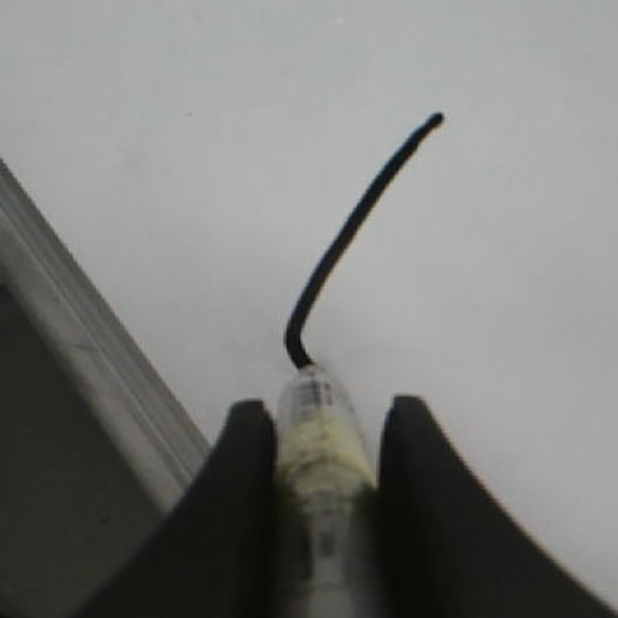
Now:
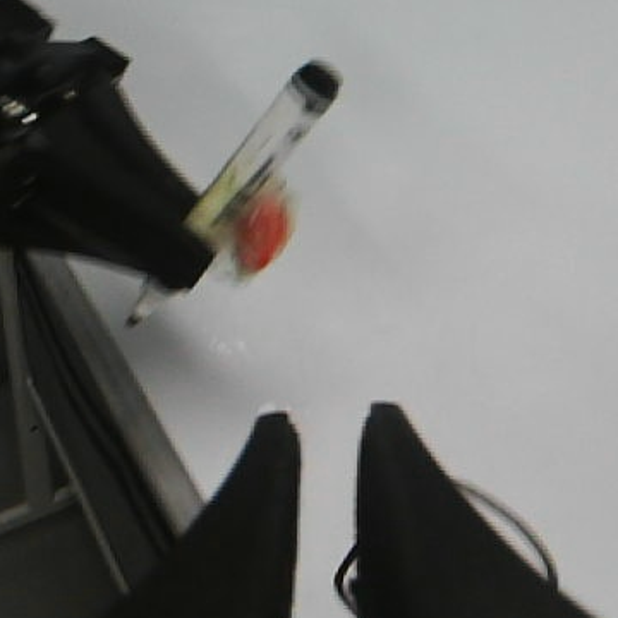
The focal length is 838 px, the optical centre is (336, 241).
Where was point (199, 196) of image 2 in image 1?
moved
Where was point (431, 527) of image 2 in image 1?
on the gripper
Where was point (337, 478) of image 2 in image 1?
[245, 98]
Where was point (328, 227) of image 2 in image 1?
out of view
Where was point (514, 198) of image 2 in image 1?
out of view
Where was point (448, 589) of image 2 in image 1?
on the gripper
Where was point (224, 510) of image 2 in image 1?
on the gripper
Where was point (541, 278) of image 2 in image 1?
out of view
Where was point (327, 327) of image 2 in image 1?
out of view
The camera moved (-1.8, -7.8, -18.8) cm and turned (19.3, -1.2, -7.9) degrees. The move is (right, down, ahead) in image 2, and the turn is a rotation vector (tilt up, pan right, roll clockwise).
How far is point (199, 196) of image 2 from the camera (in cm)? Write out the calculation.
Match in image 1: it moved, so can't triangulate
Estimated depth ≈ 28.6 cm
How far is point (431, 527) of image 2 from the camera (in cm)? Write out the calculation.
Match in image 1: it moves with the camera, so can't triangulate
Estimated depth ≈ 8.2 cm
